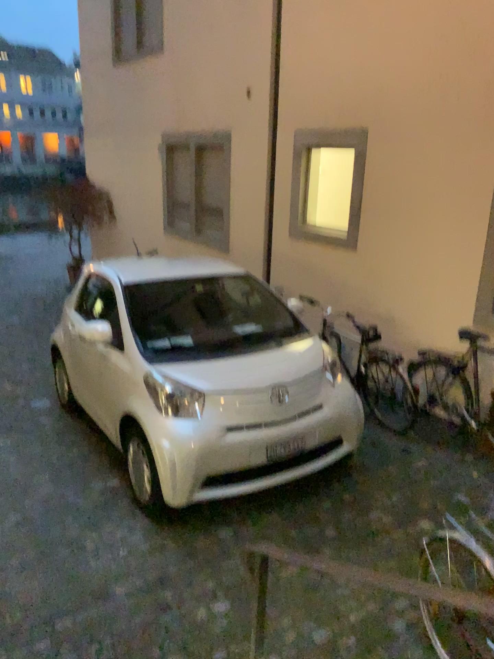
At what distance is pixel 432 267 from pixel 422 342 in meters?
0.67

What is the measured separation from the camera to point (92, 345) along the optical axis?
3.80 metres

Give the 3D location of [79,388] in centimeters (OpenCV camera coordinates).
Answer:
(-135, 54, 443)

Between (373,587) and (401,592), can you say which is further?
(373,587)

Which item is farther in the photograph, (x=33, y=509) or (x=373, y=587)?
(x=33, y=509)

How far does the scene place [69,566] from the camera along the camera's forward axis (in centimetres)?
304

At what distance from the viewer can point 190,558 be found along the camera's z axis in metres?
3.14

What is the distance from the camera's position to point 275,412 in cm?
353

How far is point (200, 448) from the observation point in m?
3.31

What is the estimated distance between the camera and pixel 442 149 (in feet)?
14.7

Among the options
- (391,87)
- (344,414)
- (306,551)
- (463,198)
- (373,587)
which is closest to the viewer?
(373,587)

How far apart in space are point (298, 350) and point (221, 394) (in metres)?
0.79

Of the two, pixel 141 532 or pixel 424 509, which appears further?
pixel 424 509

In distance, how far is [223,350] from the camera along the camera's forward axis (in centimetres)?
388

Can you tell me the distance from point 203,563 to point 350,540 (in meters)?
0.89

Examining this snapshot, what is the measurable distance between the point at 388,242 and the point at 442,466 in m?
2.01

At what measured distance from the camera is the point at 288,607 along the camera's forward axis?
2809 mm

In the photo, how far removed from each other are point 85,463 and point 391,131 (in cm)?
384

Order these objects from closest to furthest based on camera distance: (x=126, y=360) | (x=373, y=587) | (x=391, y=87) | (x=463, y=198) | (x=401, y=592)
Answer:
(x=401, y=592)
(x=373, y=587)
(x=126, y=360)
(x=463, y=198)
(x=391, y=87)

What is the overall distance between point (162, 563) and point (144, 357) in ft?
4.25

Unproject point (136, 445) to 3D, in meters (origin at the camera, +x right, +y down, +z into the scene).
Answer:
(-0.72, 0.81, 3.59)

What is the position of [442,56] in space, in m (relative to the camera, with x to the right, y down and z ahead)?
(1.57, -2.12, 4.34)

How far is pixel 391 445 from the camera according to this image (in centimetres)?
450
